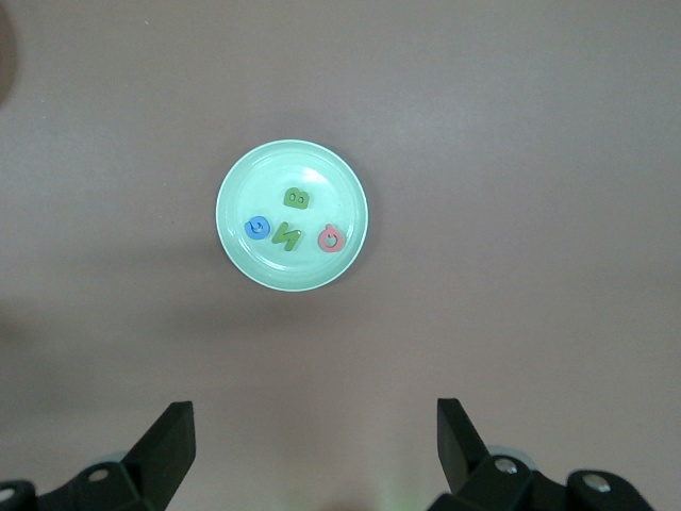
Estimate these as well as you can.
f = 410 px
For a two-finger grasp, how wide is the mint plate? 198 mm
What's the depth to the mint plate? 569 mm
